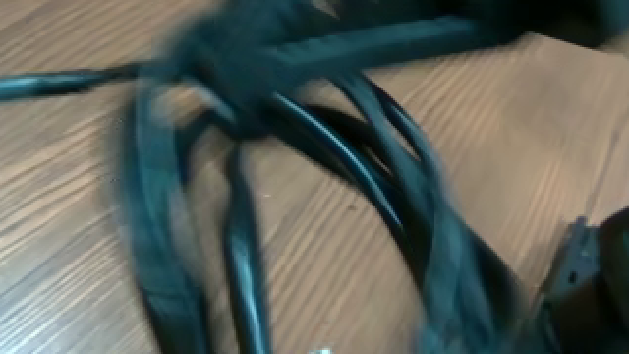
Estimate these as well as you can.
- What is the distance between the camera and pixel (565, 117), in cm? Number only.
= 76.7
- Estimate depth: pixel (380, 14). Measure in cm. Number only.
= 15.7
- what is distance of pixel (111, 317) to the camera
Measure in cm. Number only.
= 40.3
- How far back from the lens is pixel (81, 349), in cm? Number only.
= 38.4
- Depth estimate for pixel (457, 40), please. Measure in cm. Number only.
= 15.6
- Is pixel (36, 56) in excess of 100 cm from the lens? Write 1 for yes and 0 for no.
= 0
